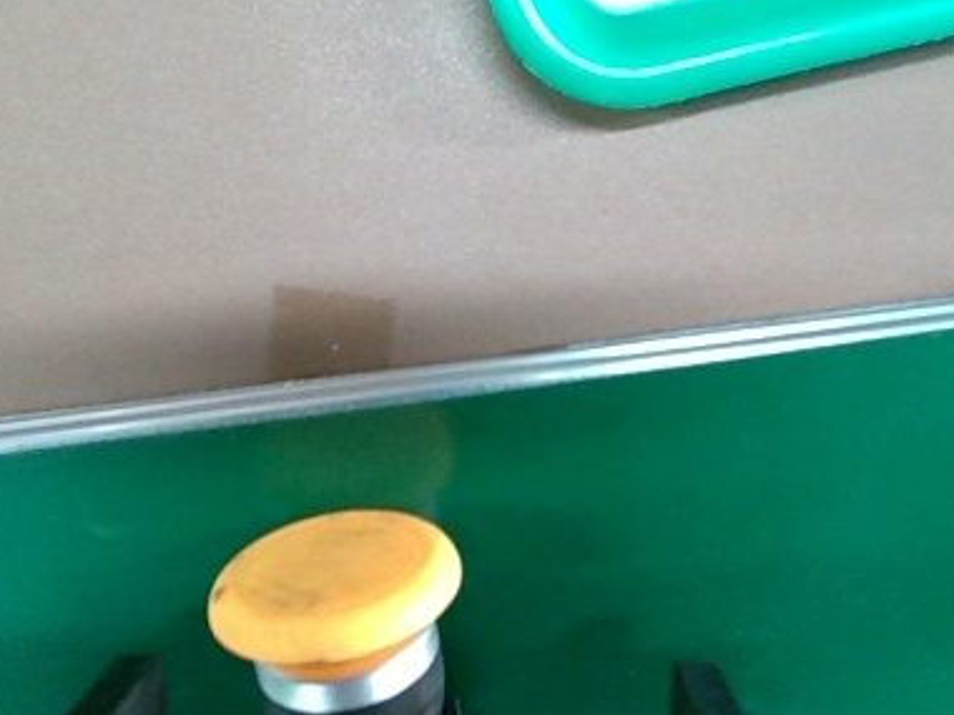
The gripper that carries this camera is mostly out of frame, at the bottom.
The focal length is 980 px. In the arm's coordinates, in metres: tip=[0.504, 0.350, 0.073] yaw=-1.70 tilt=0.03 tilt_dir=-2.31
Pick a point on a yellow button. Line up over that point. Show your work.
Yellow button: at (330, 590)
Spot straight below the gripper: (427, 696)
Offset right in the image ≈ -0.013 m
Offset up in the image ≈ 0.025 m
Image right, in the arm's axes = (cos(yaw), sin(yaw)) = (cos(-1.70), sin(-1.70)) = (-0.129, -0.992)
Image up, in the arm's axes = (-sin(yaw), cos(yaw)) = (0.992, -0.129)
Move = offset right × image right + offset up × image up = -0.013 × (-0.129, -0.992) + 0.025 × (0.992, -0.129) = (0.026, 0.010) m
Target = tip + move = (0.504, 0.350) + (0.026, 0.010) = (0.530, 0.360) m
Length of the move = √(0.026² + 0.010²) = 0.028 m
Lined up before moving (within 0.02 m)? 0.028 ≥ 0.02, so no
